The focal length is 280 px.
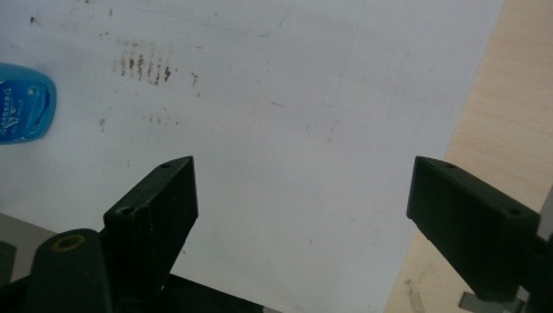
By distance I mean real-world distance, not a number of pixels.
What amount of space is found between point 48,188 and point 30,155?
0.047 metres

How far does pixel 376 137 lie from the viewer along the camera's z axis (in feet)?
0.964

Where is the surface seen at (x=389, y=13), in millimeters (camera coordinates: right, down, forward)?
(111, -140, 276)

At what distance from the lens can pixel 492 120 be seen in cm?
27.8

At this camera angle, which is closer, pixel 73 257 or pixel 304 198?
pixel 73 257

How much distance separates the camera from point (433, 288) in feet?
1.024

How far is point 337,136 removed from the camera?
0.300 meters

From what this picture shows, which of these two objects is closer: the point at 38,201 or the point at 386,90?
the point at 386,90

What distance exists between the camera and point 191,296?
0.360 meters

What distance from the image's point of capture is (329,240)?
31.7 centimetres

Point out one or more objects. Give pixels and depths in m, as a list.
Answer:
- bottle (22, 103): 0.309 m

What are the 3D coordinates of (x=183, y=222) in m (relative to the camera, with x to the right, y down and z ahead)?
(-0.029, 0.021, 0.088)

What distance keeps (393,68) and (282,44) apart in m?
0.115

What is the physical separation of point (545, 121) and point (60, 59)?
1.735 ft

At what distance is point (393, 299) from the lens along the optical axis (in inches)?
12.63

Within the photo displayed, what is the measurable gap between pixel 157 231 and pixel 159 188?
1.1 centimetres

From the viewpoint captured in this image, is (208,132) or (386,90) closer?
(386,90)

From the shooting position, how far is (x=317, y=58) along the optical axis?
0.292m
